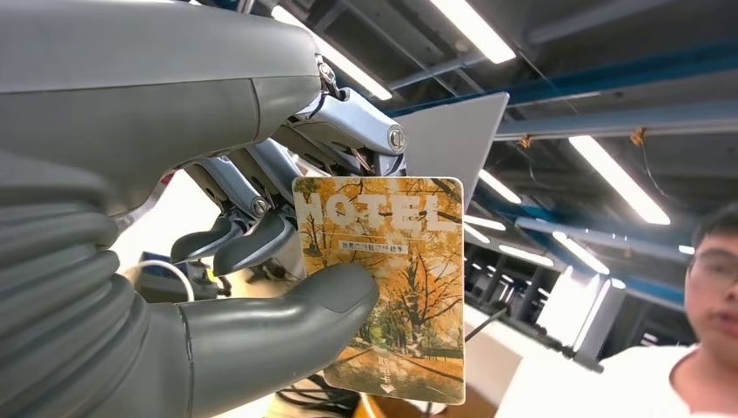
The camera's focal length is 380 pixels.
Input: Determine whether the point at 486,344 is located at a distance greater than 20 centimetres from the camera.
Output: yes
